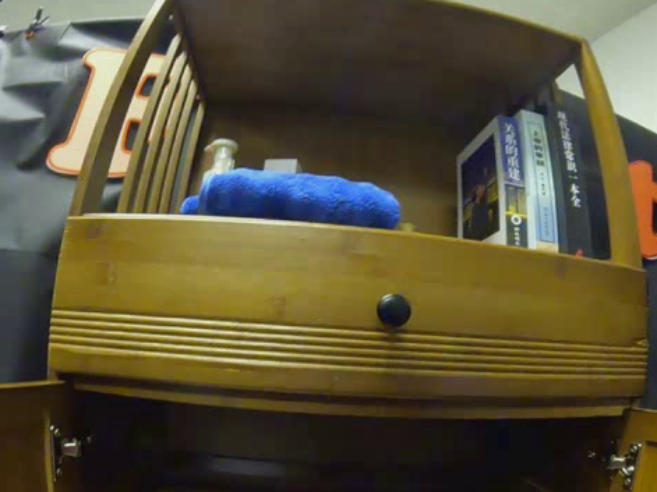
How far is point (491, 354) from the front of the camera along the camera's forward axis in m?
0.307

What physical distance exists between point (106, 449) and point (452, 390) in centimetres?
34.7

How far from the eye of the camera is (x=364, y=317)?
1.008 feet

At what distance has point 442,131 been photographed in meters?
0.708

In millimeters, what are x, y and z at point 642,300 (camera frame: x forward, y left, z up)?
(334, -287, -40)

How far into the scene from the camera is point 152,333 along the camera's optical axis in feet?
0.961

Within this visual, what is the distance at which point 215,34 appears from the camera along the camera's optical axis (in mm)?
549

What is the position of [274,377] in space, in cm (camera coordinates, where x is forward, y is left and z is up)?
(28.9, 3.7, -10.0)

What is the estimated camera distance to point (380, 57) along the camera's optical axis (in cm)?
57.1

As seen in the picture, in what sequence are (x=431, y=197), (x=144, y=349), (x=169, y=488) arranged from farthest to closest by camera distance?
(x=431, y=197) > (x=169, y=488) > (x=144, y=349)

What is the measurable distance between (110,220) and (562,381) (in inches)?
15.05

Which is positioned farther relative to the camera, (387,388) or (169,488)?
(169,488)

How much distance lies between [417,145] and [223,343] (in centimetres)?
52.6

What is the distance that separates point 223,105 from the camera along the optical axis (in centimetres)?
68.1

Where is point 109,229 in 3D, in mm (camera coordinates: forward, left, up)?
(312, 165, 21)

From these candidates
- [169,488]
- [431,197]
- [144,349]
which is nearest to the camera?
[144,349]

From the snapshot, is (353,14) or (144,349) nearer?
(144,349)

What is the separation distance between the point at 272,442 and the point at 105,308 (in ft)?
1.234

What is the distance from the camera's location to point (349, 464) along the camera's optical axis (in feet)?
1.818

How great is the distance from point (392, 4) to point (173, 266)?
17.34 inches

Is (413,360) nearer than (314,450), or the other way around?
(413,360)

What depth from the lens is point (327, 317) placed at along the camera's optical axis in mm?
305

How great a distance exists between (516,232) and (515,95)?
27.7cm
